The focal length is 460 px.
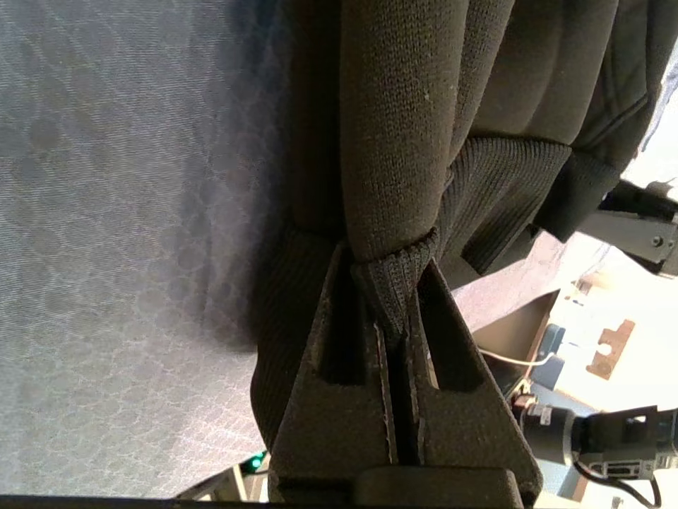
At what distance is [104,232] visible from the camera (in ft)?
0.336

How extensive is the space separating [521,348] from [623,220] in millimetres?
1226

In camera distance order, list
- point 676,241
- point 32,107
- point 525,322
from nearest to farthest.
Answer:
point 32,107 < point 676,241 < point 525,322

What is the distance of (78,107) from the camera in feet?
0.294

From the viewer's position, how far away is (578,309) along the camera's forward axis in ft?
4.957

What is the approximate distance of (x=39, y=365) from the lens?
108 millimetres

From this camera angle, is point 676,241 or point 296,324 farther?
point 676,241

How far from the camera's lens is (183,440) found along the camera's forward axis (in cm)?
15.1

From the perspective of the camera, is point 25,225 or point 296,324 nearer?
point 25,225

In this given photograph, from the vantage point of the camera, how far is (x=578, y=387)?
5.404 feet

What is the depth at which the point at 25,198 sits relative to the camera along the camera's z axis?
0.091 metres

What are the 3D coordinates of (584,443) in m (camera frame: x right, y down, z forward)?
(0.356, 0.275, 0.668)

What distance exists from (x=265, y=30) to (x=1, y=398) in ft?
0.345

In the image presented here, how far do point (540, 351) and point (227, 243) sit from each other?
4.924ft

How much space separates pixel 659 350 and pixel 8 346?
195.7cm

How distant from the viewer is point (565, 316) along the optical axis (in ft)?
4.814

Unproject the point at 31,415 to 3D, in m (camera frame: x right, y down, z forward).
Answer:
(-0.078, 0.040, 0.114)

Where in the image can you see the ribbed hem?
(390, 271)
